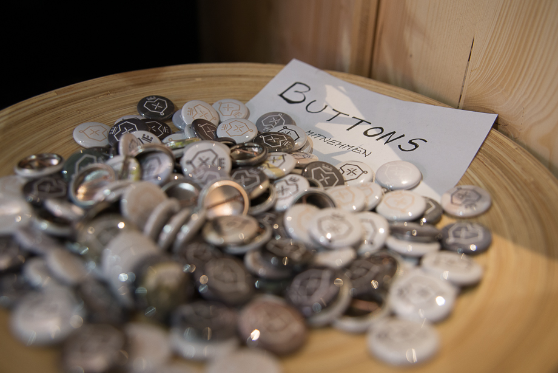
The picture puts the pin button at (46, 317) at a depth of 195 mm.
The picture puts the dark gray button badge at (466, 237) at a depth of 236 mm.
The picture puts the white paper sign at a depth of 321 mm.
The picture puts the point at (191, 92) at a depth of 350 mm.
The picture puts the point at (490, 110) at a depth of 296 mm.
